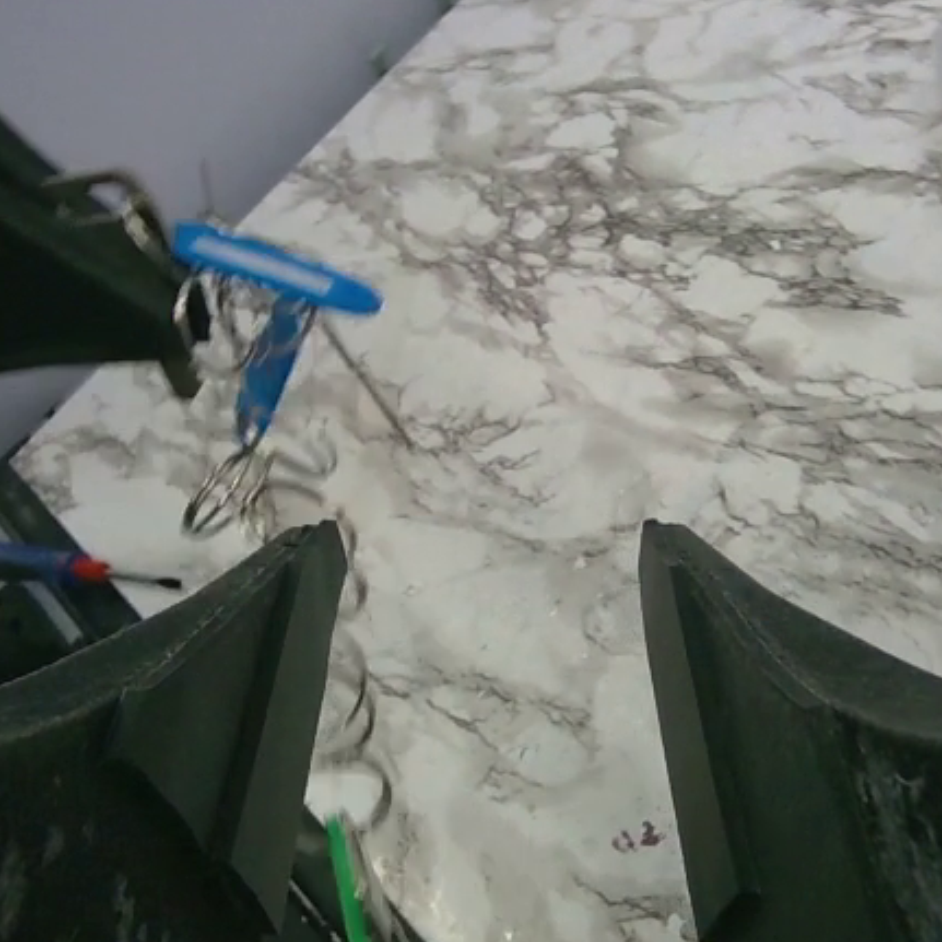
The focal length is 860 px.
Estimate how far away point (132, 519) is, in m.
0.59
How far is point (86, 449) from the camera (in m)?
0.66
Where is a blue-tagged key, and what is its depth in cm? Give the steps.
Location: (208, 248)
Edge pixels: (172, 237), (381, 303)
Size in the image = √((381 - 172)² + (303 - 237)²) = 219 px
Physical size ≈ 4.4 cm
Distance from the camera = focal length · physical size / size in the image = 860 · 4.4 / 219 = 17.3 cm
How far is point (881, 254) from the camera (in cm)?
46.8
